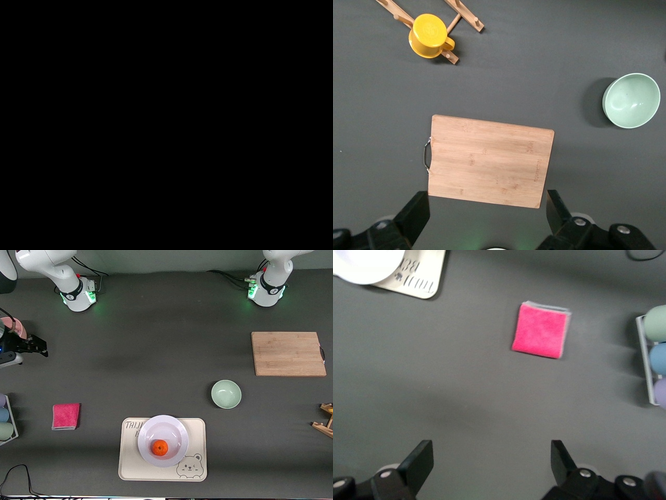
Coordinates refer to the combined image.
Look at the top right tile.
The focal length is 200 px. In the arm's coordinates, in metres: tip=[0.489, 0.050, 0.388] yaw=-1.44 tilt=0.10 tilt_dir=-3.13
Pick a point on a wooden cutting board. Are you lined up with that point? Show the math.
Wooden cutting board: at (489, 161)
Where the gripper would land: (499, 123)
Offset right in the image ≈ -0.029 m
Offset up in the image ≈ -0.106 m
Image right, in the arm's axes = (cos(yaw), sin(yaw)) = (cos(-1.44), sin(-1.44)) = (0.130, -0.991)
Image up, in the arm's axes = (-sin(yaw), cos(yaw)) = (0.991, 0.130)
Move = offset right × image right + offset up × image up = -0.029 × (0.130, -0.991) + (-0.106) × (0.991, 0.130) = (-0.109, 0.015) m
New position = tip + move = (0.489, 0.050) + (-0.109, 0.015) = (0.380, 0.065) m
Length of the move = √((-0.109)² + 0.015²) = 0.110 m
Lined up (within 0.02 m)? 0.110 ≥ 0.02, so no
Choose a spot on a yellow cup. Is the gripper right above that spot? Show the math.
Yellow cup: at (428, 35)
Where the gripper would land: (499, 123)
Offset right in the image ≈ -0.136 m
Offset up in the image ≈ 0.200 m
Image right, in the arm's axes = (cos(yaw), sin(yaw)) = (cos(-1.44), sin(-1.44)) = (0.130, -0.991)
Image up, in the arm's axes = (-sin(yaw), cos(yaw)) = (0.991, 0.130)
Move = offset right × image right + offset up × image up = -0.136 × (0.130, -0.991) + 0.200 × (0.991, 0.130) = (0.181, 0.161) m
New position = tip + move = (0.489, 0.050) + (0.181, 0.161) = (0.670, 0.211) m
Length of the move = √(0.181² + 0.161²) = 0.242 m
Lined up (within 0.02 m)? 0.242 ≥ 0.02, so no
